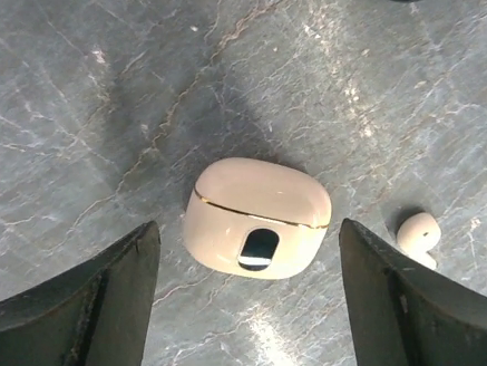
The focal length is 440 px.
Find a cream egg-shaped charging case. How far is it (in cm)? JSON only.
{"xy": [256, 218], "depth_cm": 15.4}
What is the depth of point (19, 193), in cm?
16.3
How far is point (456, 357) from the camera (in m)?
0.064
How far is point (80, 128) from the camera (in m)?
0.157
